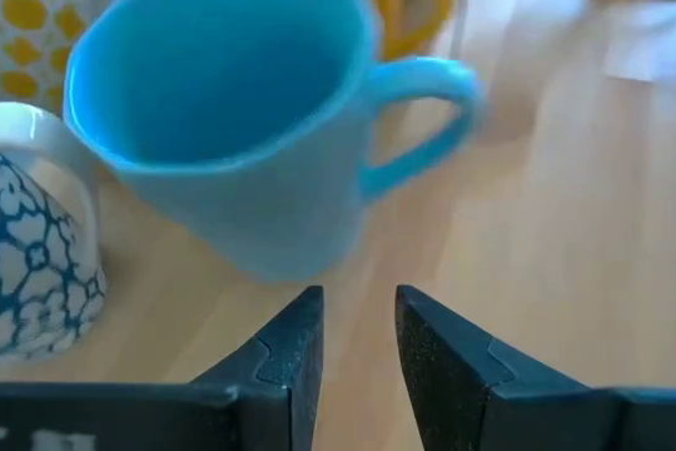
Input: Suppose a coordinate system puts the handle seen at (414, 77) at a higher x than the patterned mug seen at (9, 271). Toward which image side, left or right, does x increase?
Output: Right.
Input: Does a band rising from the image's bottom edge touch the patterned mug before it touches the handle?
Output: Yes.
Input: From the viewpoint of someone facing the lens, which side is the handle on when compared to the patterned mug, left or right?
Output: Left.
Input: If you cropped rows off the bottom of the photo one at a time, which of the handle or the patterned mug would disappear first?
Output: The patterned mug.
